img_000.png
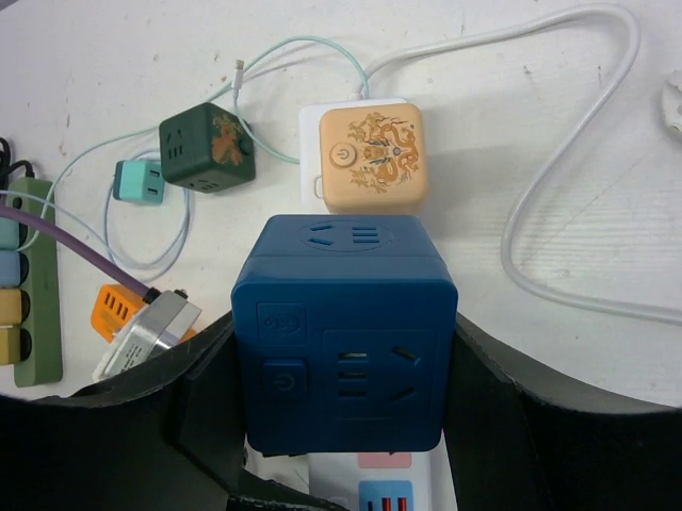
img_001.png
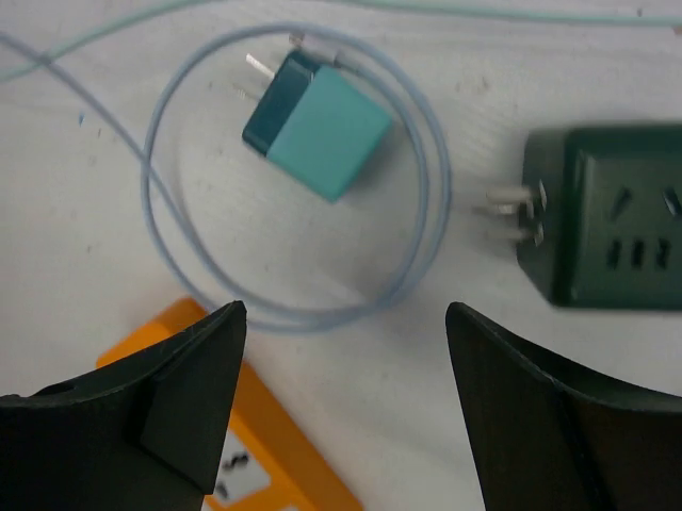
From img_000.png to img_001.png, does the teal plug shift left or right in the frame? right
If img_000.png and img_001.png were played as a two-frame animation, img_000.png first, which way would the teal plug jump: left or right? right
